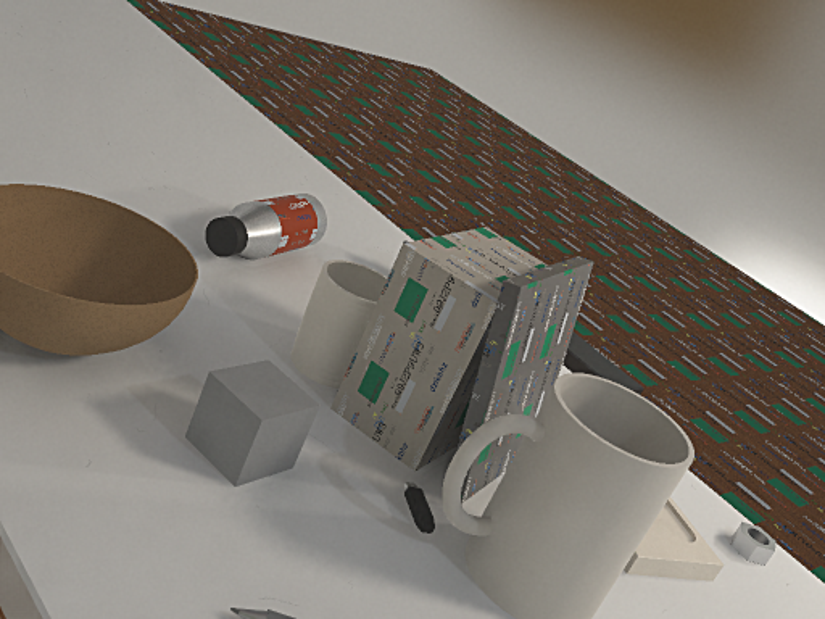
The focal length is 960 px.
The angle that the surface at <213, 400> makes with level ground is 90 deg.
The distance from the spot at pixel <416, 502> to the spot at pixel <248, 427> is 0.113 m.
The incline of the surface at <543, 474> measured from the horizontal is 90 deg.
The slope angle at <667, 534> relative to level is 7 deg.
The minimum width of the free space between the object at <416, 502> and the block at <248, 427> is 0.068 m.
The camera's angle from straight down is 67 deg.
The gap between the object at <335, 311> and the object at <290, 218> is 0.095 m.
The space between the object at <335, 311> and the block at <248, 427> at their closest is 0.080 m.
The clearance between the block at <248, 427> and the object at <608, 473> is 0.079 m.
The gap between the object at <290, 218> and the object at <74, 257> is 0.110 m.
